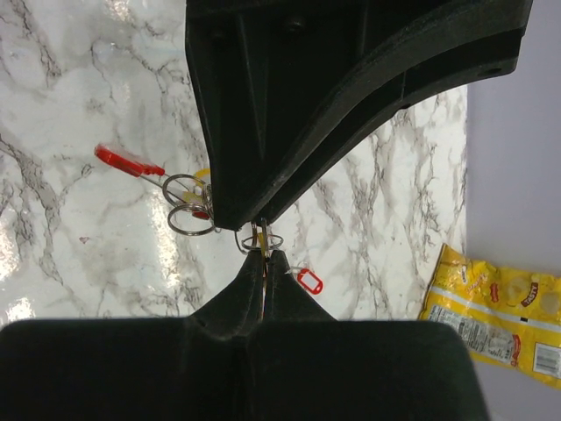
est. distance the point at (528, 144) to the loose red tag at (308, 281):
397 mm.
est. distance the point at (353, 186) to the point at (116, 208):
307 mm.
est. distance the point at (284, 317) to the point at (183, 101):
337 mm.
